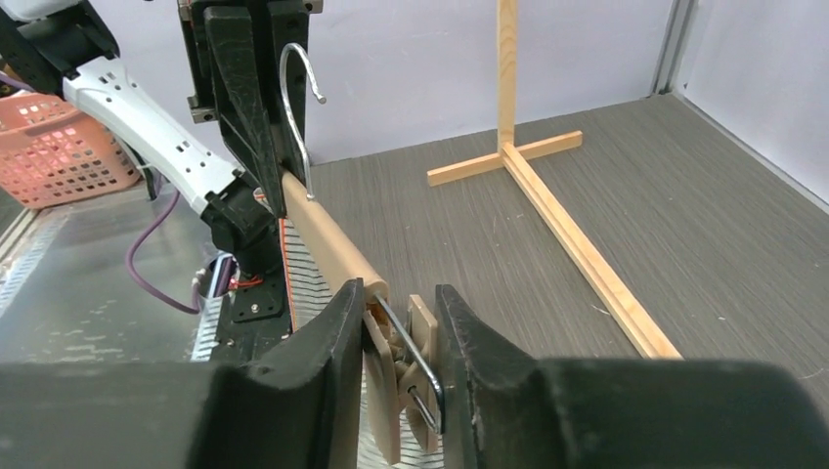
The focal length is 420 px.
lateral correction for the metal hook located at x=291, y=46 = Left 6.5 cm.
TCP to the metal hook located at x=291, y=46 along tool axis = 16.1 cm.
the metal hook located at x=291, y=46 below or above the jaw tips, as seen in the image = Above.
